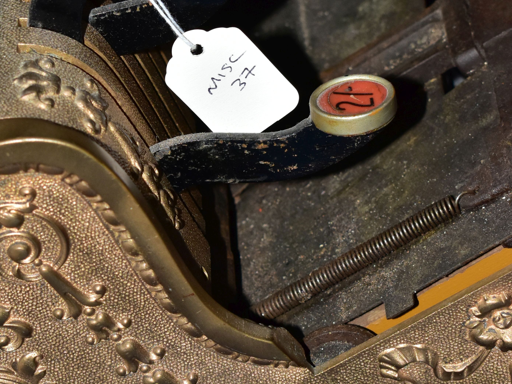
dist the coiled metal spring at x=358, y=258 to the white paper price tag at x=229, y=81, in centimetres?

approx. 6.5 centimetres

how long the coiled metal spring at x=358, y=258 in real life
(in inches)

approx. 2.7 inches

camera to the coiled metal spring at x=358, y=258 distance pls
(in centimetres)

approx. 47.2 centimetres

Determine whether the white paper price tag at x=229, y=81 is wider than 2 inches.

nope

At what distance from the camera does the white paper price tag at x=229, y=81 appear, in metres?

approx. 0.458 metres

